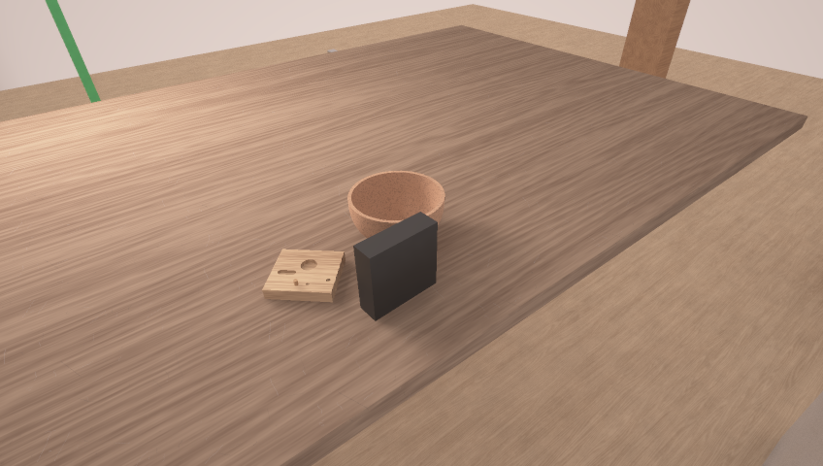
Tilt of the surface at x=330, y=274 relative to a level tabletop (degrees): 1 deg
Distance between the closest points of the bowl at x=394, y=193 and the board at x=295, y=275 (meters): 0.033 metres
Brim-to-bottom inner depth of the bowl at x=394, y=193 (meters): 0.064 metres
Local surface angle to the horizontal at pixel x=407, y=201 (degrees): 57 deg
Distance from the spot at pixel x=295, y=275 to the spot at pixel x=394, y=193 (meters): 0.197 metres
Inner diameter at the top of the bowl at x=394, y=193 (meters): 0.121 metres
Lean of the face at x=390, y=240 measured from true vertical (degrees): 89 deg
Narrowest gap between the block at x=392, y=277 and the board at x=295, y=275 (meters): 0.035 metres
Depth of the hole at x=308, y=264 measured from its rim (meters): 0.006 metres
